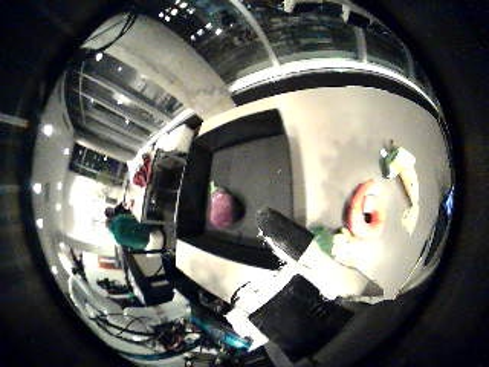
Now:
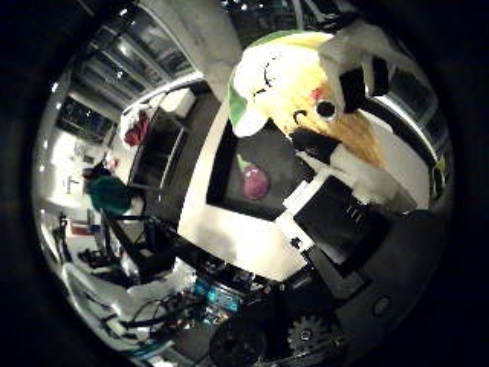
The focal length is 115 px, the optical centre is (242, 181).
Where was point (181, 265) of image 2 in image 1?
[178, 295]
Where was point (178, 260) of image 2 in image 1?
[175, 291]
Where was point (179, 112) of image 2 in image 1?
[180, 148]
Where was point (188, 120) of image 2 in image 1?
[189, 154]
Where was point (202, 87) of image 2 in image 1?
[195, 121]
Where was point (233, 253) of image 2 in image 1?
[220, 287]
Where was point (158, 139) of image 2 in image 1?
[168, 177]
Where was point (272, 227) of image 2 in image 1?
hidden
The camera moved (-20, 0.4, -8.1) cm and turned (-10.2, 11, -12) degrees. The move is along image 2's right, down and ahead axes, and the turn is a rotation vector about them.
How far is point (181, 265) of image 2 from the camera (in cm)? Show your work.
Match in image 1: (178, 295)
Lens distortion: too large to triangulate
Depth by eye ~ 46.2 cm
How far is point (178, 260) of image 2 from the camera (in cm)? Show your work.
Match in image 1: (175, 291)
Lens distortion: too large to triangulate
Depth by eye ~ 47.5 cm
